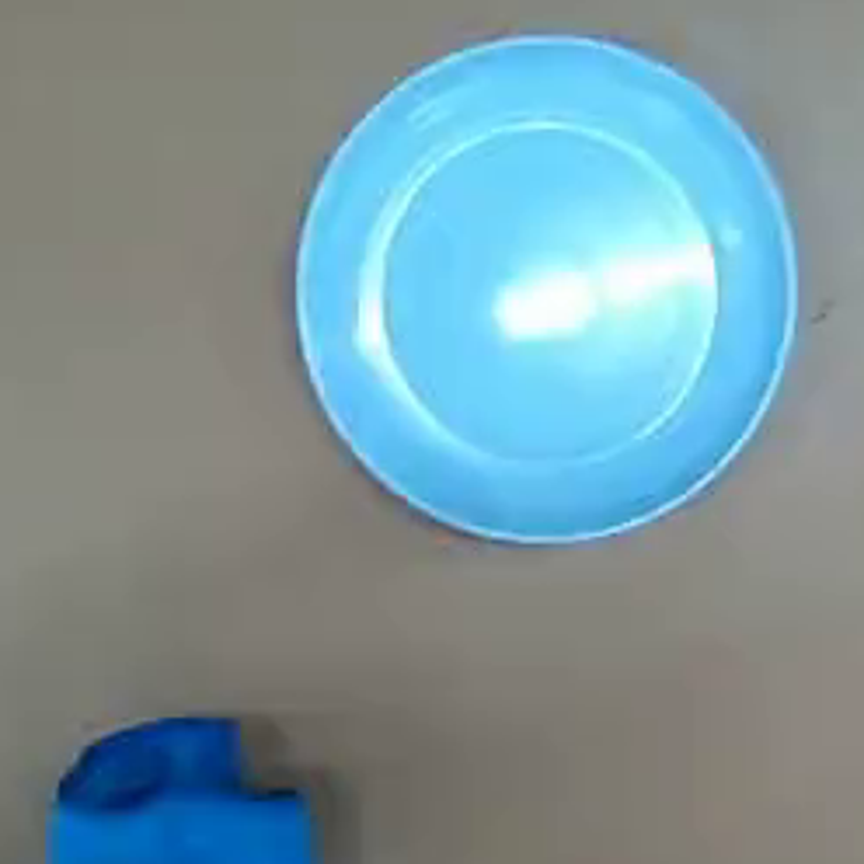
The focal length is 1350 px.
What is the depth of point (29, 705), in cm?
58.5
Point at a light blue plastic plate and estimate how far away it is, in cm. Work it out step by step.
Position in the image: (545, 266)
Endpoints: (545, 40), (545, 541)
Apparent size = 541 - 40 = 501 px
Actual size ≈ 19.6 cm
Distance = focal length * actual size / apparent size = 1350 * 19.6 / 501 = 52.8 cm
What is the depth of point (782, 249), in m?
0.529
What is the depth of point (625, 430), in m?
0.554
